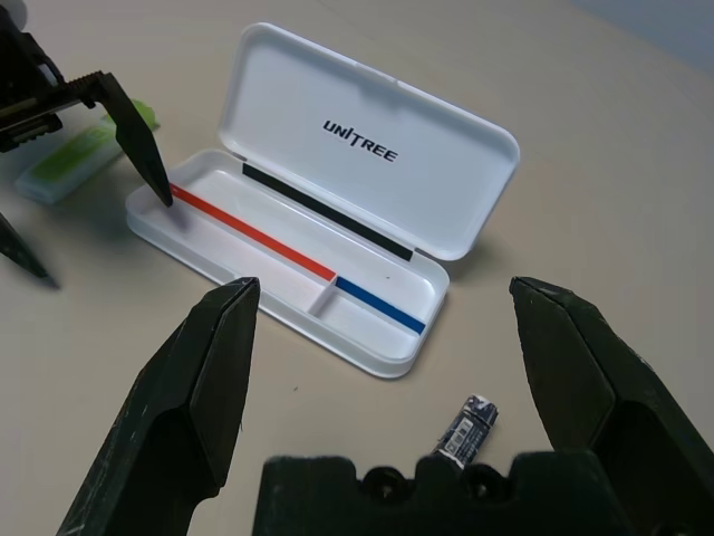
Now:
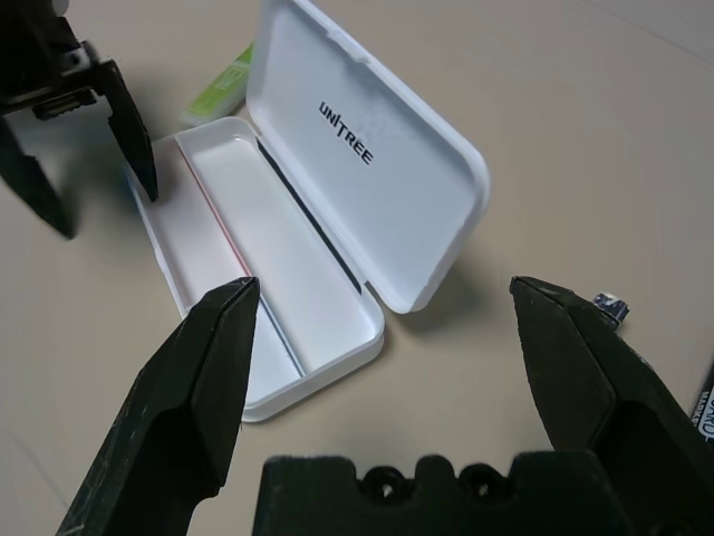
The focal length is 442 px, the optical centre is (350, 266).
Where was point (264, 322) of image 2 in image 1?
hidden
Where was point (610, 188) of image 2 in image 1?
[478, 278]
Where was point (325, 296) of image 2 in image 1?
hidden
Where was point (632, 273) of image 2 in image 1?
[499, 365]
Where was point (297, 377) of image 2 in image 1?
hidden
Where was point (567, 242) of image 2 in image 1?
[441, 335]
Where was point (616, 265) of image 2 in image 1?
[485, 357]
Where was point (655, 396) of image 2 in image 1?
on the gripper
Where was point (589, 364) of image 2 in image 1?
on the gripper
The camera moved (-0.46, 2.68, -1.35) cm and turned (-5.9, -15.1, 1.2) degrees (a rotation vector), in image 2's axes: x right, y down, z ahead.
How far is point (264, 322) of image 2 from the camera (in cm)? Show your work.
Match in image 1: hidden, so can't triangulate
Estimated depth ≈ 22.1 cm
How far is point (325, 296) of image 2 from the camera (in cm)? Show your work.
Match in image 1: hidden, so can't triangulate
Estimated depth ≈ 22.9 cm
